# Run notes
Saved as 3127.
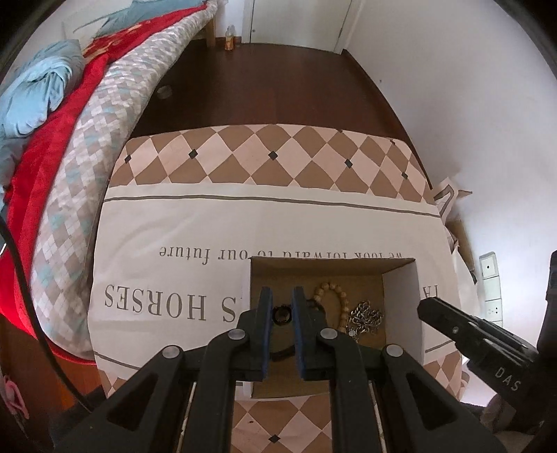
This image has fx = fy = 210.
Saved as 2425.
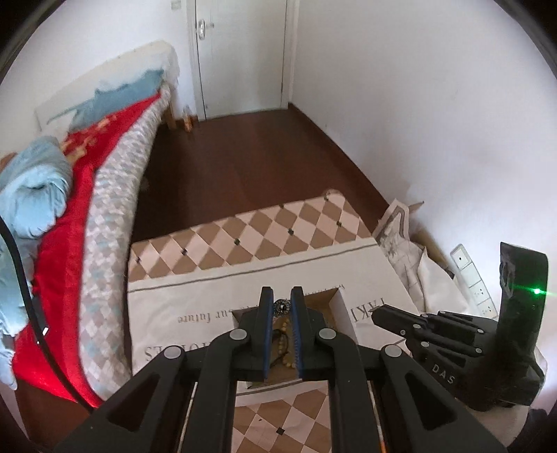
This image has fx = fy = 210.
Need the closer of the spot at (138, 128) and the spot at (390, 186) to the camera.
spot at (138, 128)
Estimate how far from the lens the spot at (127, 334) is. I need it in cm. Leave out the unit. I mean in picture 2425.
38.0
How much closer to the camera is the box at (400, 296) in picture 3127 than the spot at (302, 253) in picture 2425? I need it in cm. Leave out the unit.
23.2
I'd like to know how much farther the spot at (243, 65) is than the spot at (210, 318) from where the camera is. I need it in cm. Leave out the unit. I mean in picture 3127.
93.0
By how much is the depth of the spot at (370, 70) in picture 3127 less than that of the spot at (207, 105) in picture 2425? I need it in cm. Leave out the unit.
56.2
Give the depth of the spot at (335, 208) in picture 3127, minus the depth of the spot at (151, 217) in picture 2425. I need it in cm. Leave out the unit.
-78.4
